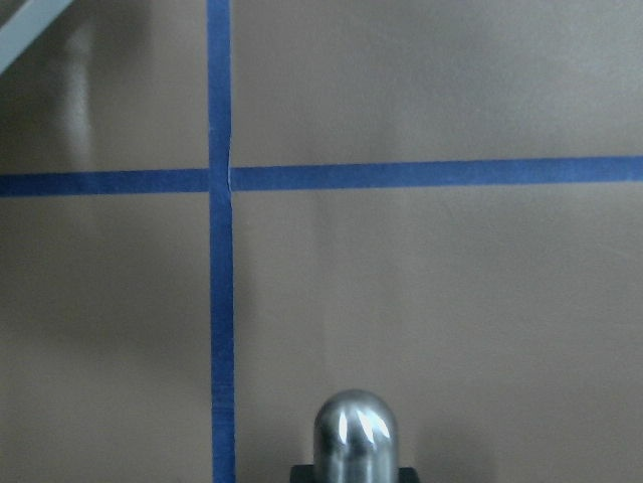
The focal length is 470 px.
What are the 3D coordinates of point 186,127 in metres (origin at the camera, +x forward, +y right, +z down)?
(0.194, -0.056, -0.049)

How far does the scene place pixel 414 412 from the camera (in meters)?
0.18

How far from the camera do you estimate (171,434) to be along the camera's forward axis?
195 millimetres

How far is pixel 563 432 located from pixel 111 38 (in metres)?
0.24

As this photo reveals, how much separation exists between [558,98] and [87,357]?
218mm

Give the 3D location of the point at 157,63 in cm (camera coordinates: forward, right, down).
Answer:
(19.5, -6.9, -7.5)

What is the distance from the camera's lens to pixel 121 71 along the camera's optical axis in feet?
0.65

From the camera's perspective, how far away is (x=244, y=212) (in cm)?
19.2

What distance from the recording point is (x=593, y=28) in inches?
7.01

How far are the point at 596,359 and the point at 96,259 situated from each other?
205mm

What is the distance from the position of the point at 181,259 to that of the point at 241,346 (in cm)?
4.4

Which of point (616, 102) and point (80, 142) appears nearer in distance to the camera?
point (616, 102)

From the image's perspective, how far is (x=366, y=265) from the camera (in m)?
0.19

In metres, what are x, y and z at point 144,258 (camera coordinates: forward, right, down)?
(0.196, -0.075, 0.006)

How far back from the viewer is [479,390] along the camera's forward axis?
18.2cm

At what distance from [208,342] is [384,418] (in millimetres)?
78

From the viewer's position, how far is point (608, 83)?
0.582 ft

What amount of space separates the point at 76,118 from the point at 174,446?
0.474ft

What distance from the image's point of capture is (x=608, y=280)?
0.18 meters
